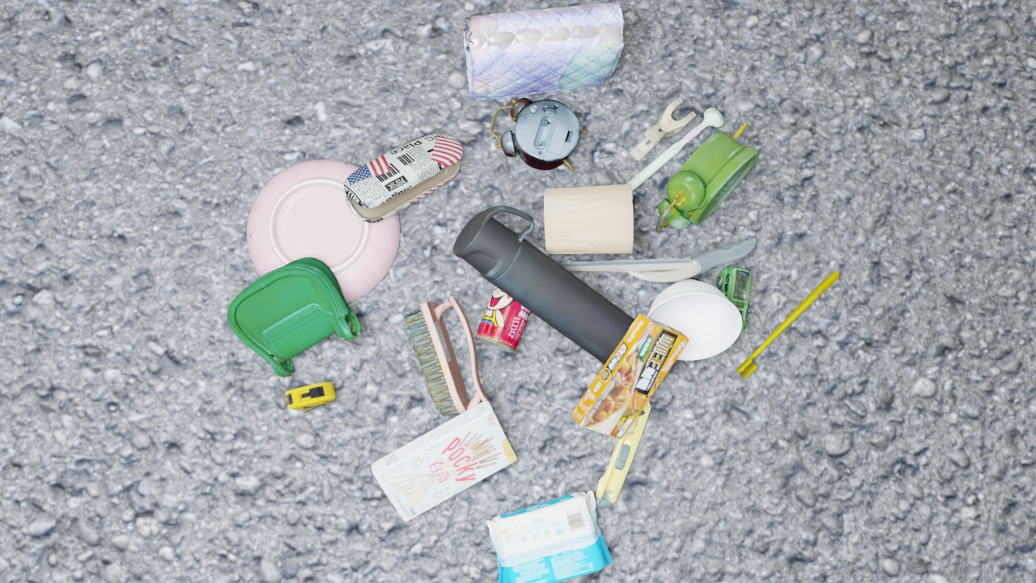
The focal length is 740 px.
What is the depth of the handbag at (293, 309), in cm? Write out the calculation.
Endpoints: (239, 339), (338, 283)
Real size ≈ 13.4 cm
Size in pixels = √((338 - 239)² + (339 - 283)²) = 114 px
Distance from the camera = focal length · real size / size in pixels = 740 · 13.4 / 114 = 87.0 cm
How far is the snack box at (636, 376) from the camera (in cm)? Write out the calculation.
Endpoints: (665, 325), (593, 430)
Real size ≈ 15.3 cm
Size in pixels = √((665 - 593)² + (430 - 325)²) = 127 px
Distance from the camera = focal length · real size / size in pixels = 740 · 15.3 / 127 = 89.1 cm
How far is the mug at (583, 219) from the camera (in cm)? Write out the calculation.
Endpoints: (543, 218), (633, 218)
Real size ≈ 11.1 cm
Size in pixels = 633 - 543 = 90 px
Distance from the camera = focal length · real size / size in pixels = 740 · 11.1 / 90 = 91.3 cm
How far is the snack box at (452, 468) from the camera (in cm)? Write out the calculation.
Endpoints: (385, 495), (503, 429)
Real size ≈ 16.1 cm
Size in pixels = √((503 - 385)² + (495 - 429)²) = 135 px
Distance from the camera = focal length · real size / size in pixels = 740 · 16.1 / 135 = 88.3 cm
